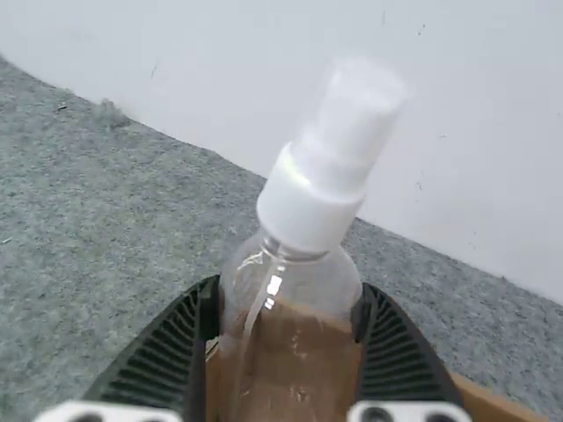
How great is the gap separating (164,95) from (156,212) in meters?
0.120

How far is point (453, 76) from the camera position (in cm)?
21.2

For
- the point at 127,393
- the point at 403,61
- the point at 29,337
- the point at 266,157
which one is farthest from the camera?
the point at 266,157

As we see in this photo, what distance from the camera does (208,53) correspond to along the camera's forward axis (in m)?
0.281

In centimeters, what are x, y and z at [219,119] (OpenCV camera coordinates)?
(-5.4, -7.2, 30.6)

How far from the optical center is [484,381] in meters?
0.193

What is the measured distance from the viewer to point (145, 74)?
1.048 feet

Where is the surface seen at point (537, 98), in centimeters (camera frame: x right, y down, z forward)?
(12.4, -5.7, 19.9)

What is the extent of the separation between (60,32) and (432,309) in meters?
0.367

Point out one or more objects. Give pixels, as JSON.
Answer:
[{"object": "capped bottle", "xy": [310, 206]}]

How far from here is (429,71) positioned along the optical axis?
0.711 feet

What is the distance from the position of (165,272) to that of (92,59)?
227mm

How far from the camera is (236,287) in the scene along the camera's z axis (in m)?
0.120

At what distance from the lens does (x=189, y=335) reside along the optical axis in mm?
100

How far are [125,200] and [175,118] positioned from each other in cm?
10.2

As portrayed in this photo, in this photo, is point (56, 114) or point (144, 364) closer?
point (144, 364)

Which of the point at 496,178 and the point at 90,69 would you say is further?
the point at 90,69

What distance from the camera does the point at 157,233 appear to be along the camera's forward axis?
0.771 ft
